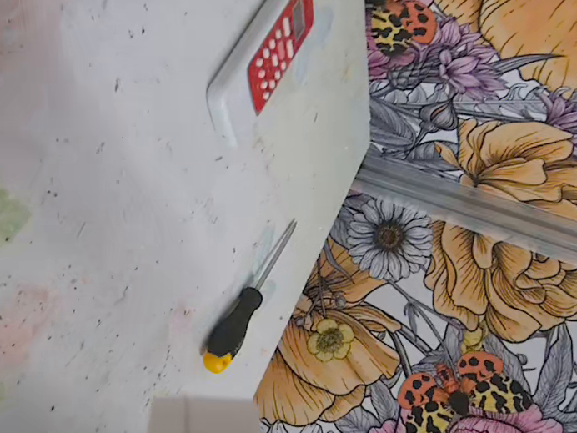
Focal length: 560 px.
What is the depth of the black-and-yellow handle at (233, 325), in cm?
49.5
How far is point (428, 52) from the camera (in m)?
0.605
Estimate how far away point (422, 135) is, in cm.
74.3
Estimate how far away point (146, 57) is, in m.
0.303
